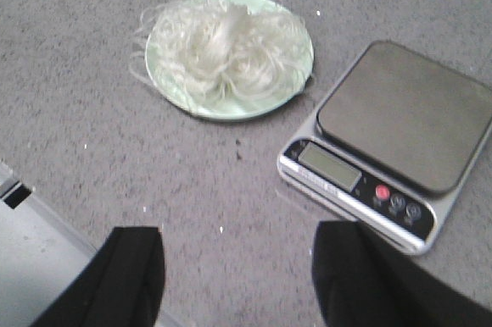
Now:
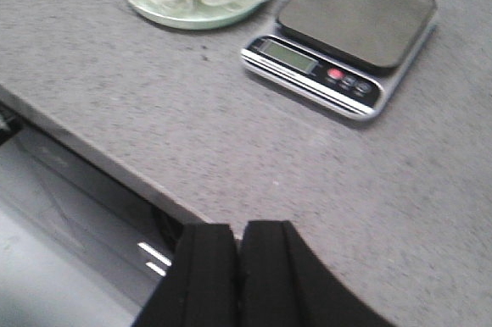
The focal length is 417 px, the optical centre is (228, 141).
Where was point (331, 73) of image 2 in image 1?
[377, 191]
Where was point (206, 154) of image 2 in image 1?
[239, 286]
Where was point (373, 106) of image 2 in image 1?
[425, 238]
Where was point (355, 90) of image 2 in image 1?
[405, 215]
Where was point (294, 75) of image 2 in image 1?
[336, 193]
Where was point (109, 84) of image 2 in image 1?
[137, 190]
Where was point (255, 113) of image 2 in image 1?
[293, 231]
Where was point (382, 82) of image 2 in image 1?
[436, 206]
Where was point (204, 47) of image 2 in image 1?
[238, 142]
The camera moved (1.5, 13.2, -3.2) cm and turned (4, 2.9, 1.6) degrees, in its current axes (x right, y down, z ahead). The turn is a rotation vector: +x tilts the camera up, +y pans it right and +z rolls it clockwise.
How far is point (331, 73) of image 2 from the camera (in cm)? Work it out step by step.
Same point in image 1: (377, 191)
Lens distortion: small
With the camera's turn undone = (377, 191) rotated by (-4, -2.9, -1.6) degrees = (357, 216)
Shift in y = 216 - 73 = 143 px
Pixels from centre = 216 - 141 = 75 px
Depth = (focal length * move down - pixels from centre * move ahead) / shift = (417 * 13.2 - 75 * (-3.2)) / 143 = (5504.4 - (-240)) / 143 = 5744.4 / 143 = 40.2 cm
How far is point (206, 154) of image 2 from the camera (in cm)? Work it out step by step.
Same point in image 1: (239, 286)
Lens distortion: small
With the camera's turn undone = (239, 286) rotated by (-4, -2.9, -1.6) degrees = (222, 319)
Shift in y = 319 - 154 = 165 px
Pixels from centre = 319 - 141 = 178 px
Depth = (focal length * move down - pixels from centre * move ahead) / shift = (417 * 13.2 - 178 * (-3.2)) / 165 = (5504.4 - (-569.6)) / 165 = 6074 / 165 = 36.8 cm
